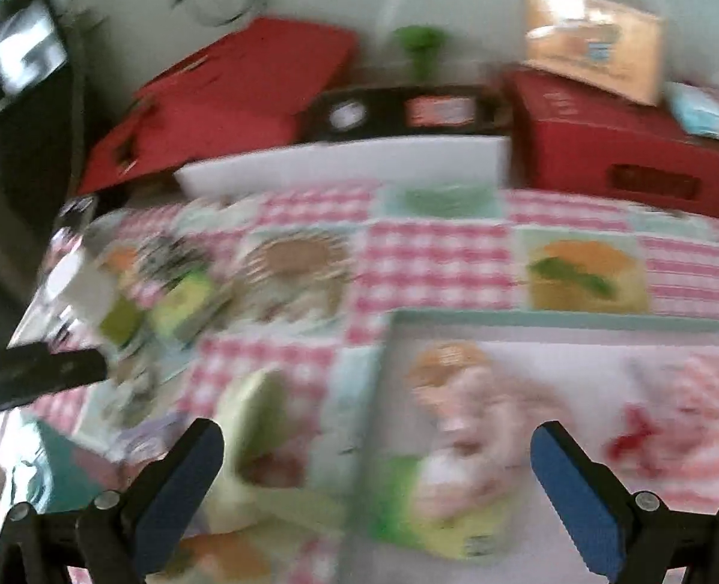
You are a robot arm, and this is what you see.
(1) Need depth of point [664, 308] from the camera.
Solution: Approximately 21.4cm.
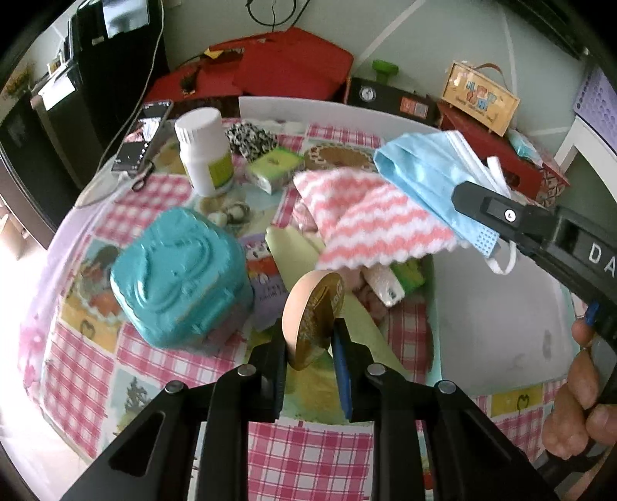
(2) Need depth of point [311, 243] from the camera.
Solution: Approximately 21.1cm.
